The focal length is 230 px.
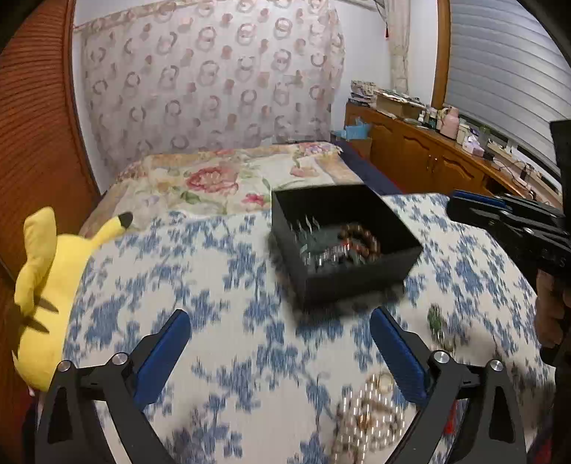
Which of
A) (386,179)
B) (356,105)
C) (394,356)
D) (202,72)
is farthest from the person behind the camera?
(356,105)

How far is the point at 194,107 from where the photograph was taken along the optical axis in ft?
5.295

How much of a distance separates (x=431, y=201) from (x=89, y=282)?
585 mm

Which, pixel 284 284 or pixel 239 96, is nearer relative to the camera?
pixel 284 284

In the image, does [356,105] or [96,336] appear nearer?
[96,336]

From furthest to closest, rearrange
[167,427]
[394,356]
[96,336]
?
[96,336] > [167,427] > [394,356]

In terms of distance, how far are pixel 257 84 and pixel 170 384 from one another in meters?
2.078

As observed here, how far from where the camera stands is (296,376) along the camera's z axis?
0.515 feet

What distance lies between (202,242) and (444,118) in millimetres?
1809

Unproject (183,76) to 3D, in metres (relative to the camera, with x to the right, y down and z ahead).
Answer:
(-0.817, -1.292, 1.413)

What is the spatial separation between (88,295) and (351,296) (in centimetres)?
31.0

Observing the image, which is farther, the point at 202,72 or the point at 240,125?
the point at 240,125

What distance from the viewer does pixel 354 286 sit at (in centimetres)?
20.2

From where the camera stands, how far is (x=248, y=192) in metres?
0.920

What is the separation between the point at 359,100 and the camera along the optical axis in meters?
1.854

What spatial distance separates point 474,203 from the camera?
12.4 cm

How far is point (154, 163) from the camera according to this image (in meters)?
1.088

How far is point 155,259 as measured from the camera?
247mm

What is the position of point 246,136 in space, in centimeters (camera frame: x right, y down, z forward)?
(-35.5, -87.5, 194.0)

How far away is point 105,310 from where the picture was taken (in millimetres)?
184

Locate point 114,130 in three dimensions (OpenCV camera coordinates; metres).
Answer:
(-1.483, -0.919, 1.429)

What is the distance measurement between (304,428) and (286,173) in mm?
1050

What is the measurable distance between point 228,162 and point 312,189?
101.4 cm
